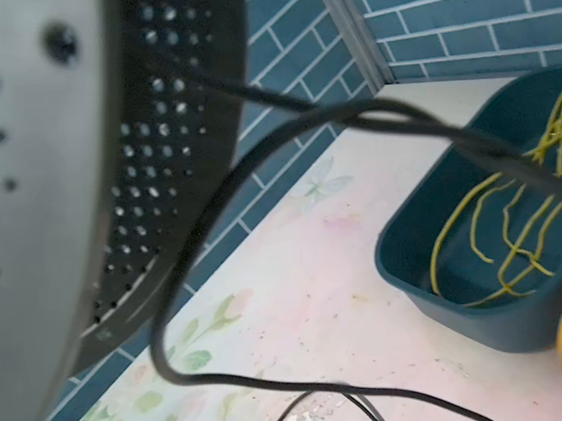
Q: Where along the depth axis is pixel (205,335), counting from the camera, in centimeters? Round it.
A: 58 centimeters
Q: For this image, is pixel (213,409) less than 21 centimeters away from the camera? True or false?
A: false
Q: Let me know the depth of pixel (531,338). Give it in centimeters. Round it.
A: 26 centimeters
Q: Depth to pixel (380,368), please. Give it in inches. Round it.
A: 14 inches
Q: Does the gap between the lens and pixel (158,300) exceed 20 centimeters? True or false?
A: false
